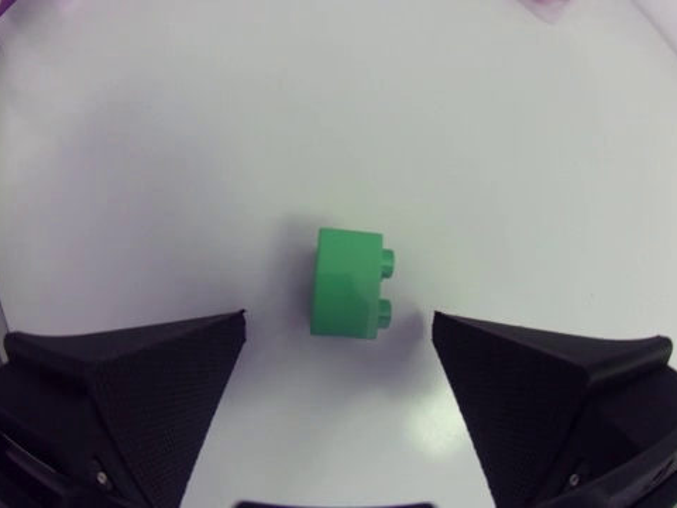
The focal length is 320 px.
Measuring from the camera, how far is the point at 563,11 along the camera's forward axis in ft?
0.573

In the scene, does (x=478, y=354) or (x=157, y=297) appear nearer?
(x=478, y=354)

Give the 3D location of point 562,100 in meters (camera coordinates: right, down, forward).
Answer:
(0.143, -0.095, 0.150)

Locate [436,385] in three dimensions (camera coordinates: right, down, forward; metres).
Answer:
(0.039, 0.053, 0.117)

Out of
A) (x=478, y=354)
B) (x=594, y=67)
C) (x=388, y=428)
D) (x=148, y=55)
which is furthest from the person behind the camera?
(x=594, y=67)

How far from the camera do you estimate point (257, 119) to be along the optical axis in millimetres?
132

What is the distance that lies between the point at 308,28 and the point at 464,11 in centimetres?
11.0

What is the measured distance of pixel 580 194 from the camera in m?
0.139

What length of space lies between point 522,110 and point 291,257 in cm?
14.7

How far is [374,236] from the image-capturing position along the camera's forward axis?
9.4 centimetres

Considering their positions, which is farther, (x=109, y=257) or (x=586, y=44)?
(x=586, y=44)

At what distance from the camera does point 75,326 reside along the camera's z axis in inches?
4.33

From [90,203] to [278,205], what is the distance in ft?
0.316

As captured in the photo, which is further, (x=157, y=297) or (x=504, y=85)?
(x=504, y=85)

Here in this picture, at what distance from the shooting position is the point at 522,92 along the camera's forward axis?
14.7 centimetres

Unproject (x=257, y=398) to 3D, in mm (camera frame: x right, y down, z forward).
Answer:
(-31, 56, 113)

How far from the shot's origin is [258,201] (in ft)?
0.413

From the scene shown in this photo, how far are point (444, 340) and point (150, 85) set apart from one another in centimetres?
18.2

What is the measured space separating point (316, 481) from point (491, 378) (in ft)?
0.286

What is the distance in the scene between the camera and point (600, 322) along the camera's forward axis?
0.127 metres

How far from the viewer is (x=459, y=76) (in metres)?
0.145

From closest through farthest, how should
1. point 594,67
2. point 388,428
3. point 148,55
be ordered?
point 388,428 < point 148,55 < point 594,67

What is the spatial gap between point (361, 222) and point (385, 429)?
0.277ft
